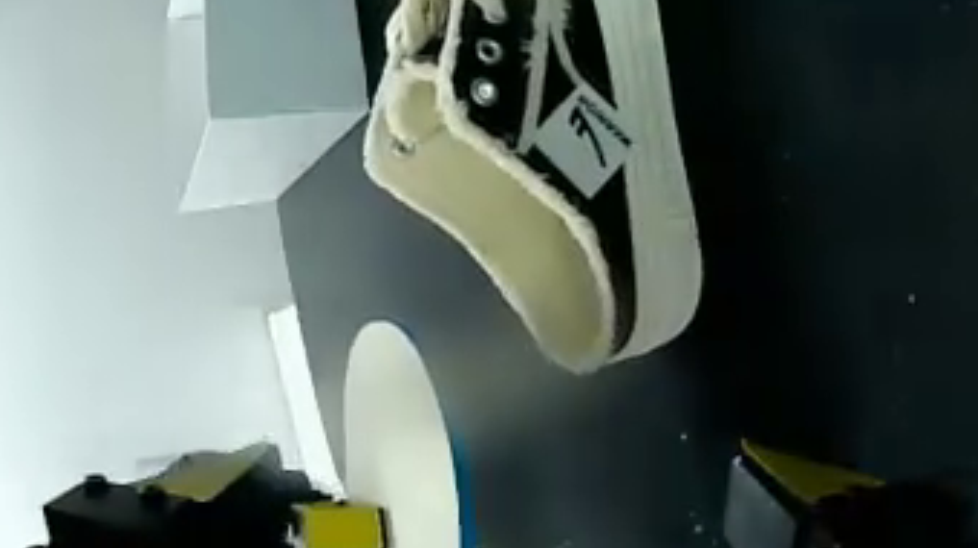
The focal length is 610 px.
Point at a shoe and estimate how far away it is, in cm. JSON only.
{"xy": [520, 131], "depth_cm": 21.9}
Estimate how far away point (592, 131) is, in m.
0.23
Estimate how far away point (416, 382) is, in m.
0.23
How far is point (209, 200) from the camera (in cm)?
68.4
